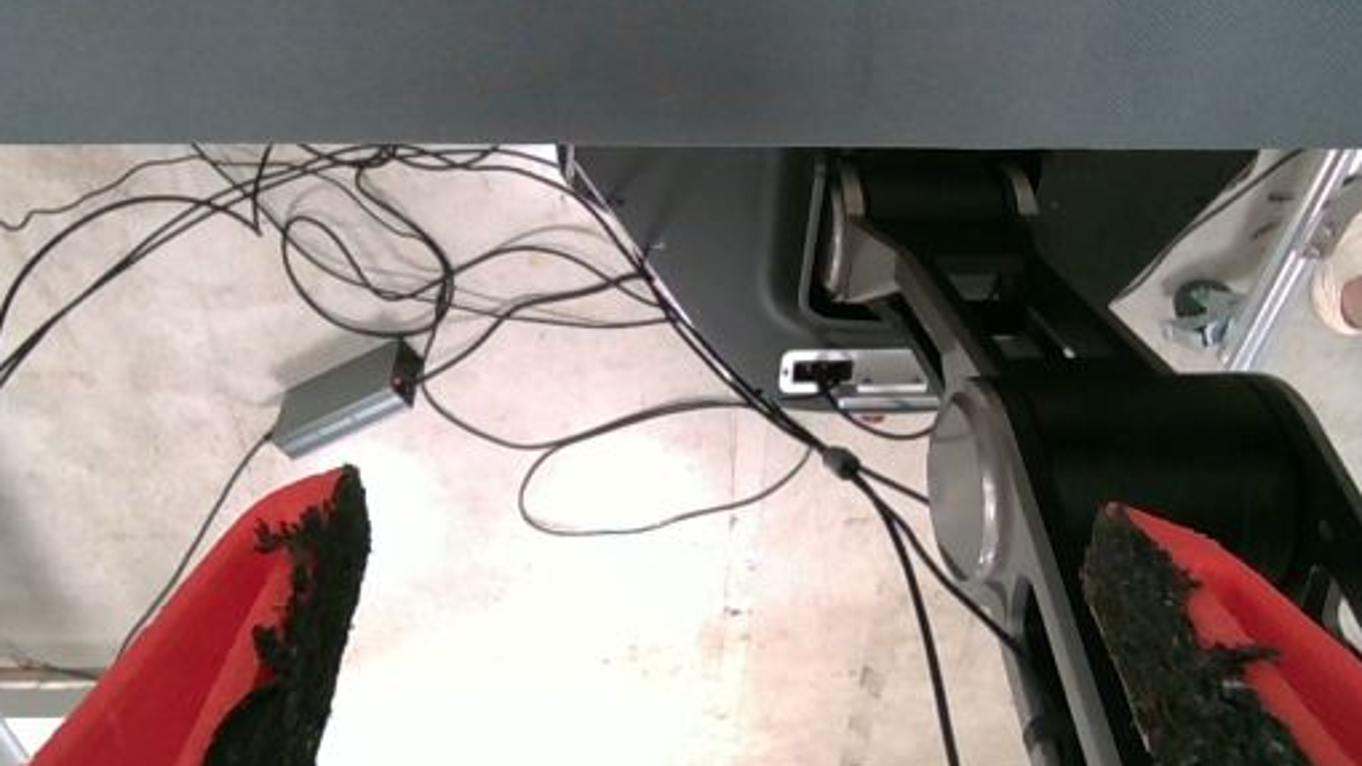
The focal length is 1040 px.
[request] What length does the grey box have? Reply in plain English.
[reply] Based on the photo, the length of the grey box is estimated at 0.8 ft.
